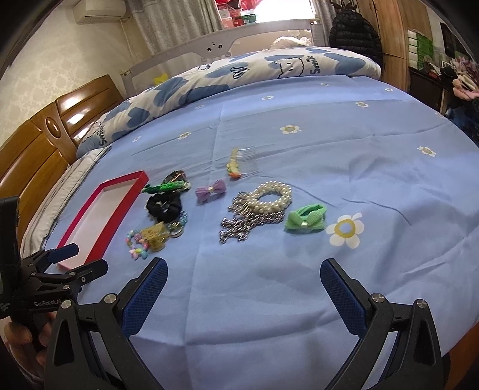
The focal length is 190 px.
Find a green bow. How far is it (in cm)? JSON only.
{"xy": [305, 218], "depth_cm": 21.1}
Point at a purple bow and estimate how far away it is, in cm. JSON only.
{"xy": [210, 189], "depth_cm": 29.6}
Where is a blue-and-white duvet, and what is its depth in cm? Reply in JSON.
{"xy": [240, 74], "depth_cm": 77.5}
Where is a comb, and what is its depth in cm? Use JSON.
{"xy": [242, 162], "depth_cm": 36.9}
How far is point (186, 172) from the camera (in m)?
0.412
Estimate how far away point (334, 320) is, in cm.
13.0
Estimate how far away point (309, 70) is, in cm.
72.4
